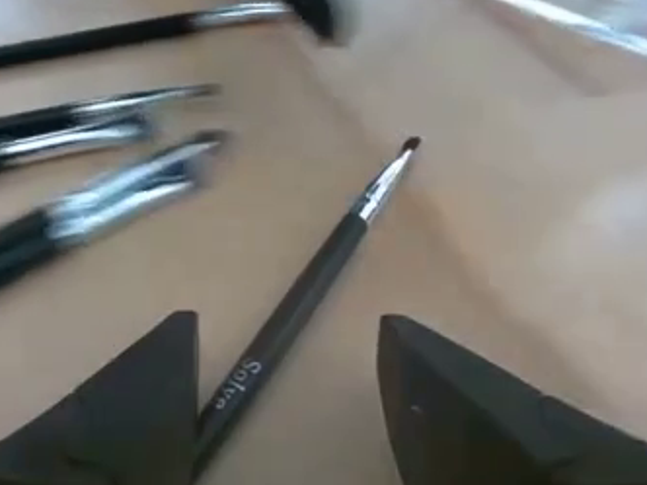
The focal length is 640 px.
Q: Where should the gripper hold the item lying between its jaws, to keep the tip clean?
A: By the dark handle
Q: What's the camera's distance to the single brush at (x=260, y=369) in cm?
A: 11.7 cm.
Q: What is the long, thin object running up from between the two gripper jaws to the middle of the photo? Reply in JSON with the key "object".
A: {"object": "makeup brush"}
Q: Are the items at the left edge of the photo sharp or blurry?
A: Blurry
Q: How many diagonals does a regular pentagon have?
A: Five
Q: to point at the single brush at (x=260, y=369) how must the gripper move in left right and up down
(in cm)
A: Left 0.6 cm, down 0.9 cm.
